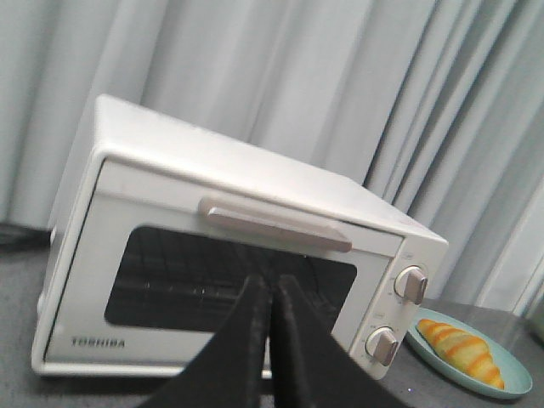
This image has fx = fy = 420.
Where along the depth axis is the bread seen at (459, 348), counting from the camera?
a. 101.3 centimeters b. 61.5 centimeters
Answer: b.
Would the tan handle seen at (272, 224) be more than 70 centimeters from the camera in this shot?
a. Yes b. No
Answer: b.
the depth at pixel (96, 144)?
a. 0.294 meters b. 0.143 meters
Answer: a.
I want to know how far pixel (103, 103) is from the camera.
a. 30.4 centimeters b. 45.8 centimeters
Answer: b.
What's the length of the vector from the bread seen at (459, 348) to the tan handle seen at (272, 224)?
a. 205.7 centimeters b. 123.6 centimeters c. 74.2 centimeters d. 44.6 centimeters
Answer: d.
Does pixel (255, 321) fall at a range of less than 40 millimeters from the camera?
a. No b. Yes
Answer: a.
